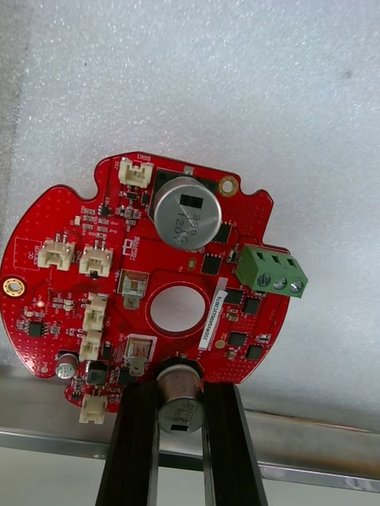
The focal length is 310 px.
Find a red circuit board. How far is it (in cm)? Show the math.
Location: (43, 296)
Opposite edges: (113, 157), (161, 362)
Span in the image = √((161 − 113)² + (362 − 157)²) = 211 px
True span ≈ 7.4 cm
Distance from the camera = focal length × true span ÷ span in the image = 310 × 7.4 ÷ 211 = 10.9 cm
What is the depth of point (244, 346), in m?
0.116
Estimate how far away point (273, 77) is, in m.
0.099
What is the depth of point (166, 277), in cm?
10.2
